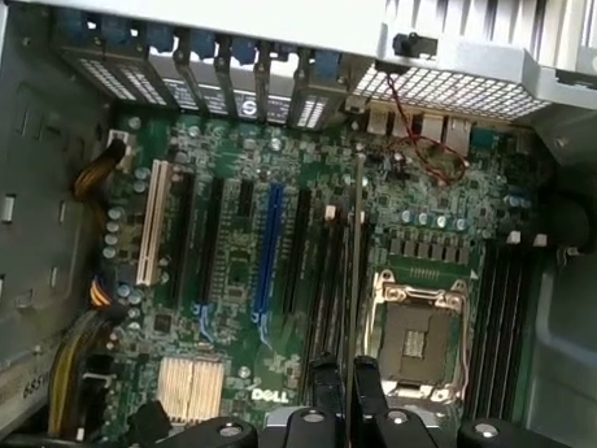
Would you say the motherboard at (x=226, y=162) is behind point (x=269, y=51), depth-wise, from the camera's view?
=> yes
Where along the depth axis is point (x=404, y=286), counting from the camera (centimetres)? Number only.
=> 37.1
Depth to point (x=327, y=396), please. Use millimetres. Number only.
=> 130
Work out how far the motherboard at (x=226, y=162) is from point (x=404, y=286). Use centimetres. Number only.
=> 15.6
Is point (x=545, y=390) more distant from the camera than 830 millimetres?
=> no
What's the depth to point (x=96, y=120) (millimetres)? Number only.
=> 337
